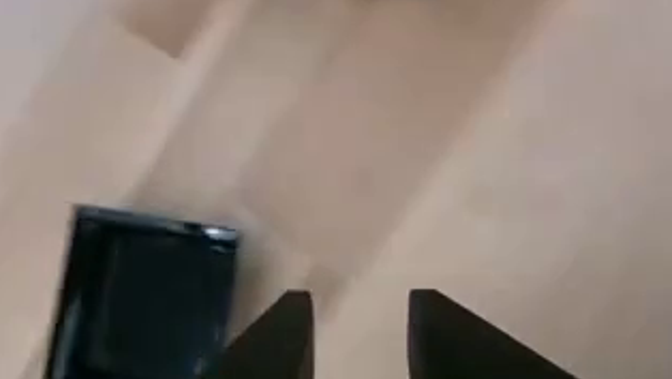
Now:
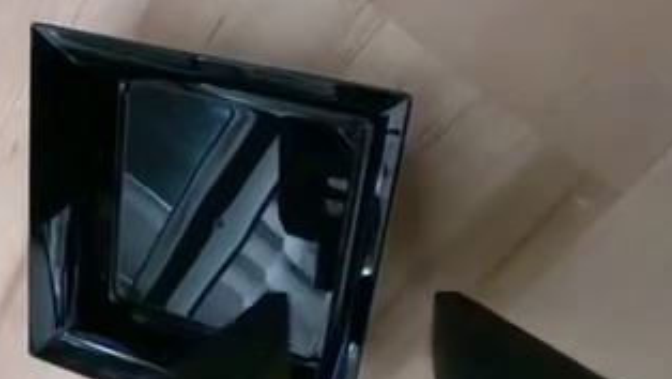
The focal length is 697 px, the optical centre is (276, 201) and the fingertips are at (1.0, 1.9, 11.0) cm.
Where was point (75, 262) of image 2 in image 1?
[78, 332]
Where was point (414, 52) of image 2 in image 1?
[254, 220]
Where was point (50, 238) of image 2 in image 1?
[66, 310]
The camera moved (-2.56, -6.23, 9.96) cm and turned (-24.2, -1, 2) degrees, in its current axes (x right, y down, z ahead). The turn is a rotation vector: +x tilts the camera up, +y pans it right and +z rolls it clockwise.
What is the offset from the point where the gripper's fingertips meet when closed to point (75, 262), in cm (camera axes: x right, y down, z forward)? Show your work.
In image 1: (78, 332)
Lens distortion: small
Without the rotation = (78, 332) rotated by (24.2, 1, -2) degrees = (89, 40)
Disparity in y = 40 - 262 = -222 px
Pixels from centre = 40 - 201 = -161 px
Depth = (focal length * move down - pixels from centre * move ahead) / disparity = (697 * (-6.23) - (-161) * 9.96) / (-222) = (-4342.31 - (-1603.56)) / (-222) = -2738.75 / (-222) = 12.3 cm
Right of the camera = (x - centre x) * depth / focal length = (75 - 276) * 12.3 / 697 = -3.5 cm
Down from the camera = (y - centre y) * depth / focal length = (262 - 201) * 12.3 / 697 = 1.1 cm
Offset = (right, down, depth) - fingertips = (-3.5, 1.1, 12.3) - (1.0, 1.9, 11.0) = (-4.5, -0.8, 1.3) cm
Between the fingers? no
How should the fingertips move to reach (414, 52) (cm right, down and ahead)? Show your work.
In image 1: (254, 220)
Lens distortion: small
Without the rotation = (254, 220) rotated by (24.2, 1, -2) degrees = (260, -89)
Disparity in x = 260 - 414 = -154 px
Pixels from centre = 260 - 276 = -16 px
Depth = (focal length * move right - pixels from centre * move ahead) / disparity = (697 * (-2.56) - (-16) * 9.96) / (-154) = (-1784.32 - (-159.36)) / (-154) = -1624.96 / (-154) = 10.6 cm
Right of the camera = (x - centre x) * depth / focal length = (414 - 276) * 10.6 / 697 = 2.1 cm
Down from the camera = (y - centre y) * depth / focal length = (52 - 201) * 10.6 / 697 = -2.3 cm
Offset = (right, down, depth) - fingertips = (2.1, -2.3, 10.6) - (1.0, 1.9, 11.0) = (1.1, -4.2, -0.4) cm
Between the fingers? no
